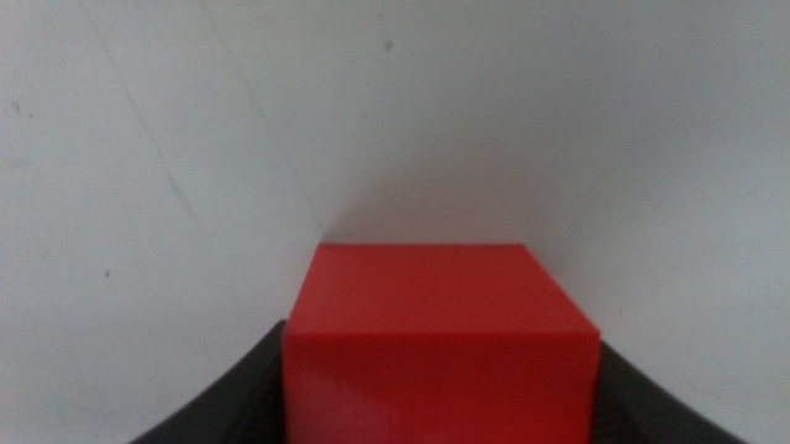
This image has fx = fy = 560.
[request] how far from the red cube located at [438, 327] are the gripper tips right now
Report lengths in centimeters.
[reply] I'd put it at 2.6 cm.
